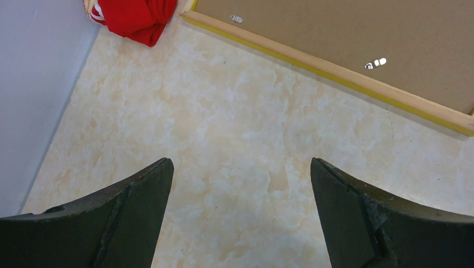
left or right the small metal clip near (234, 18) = left
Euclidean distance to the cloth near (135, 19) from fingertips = 36 centimeters
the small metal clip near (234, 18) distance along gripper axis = 31 centimeters
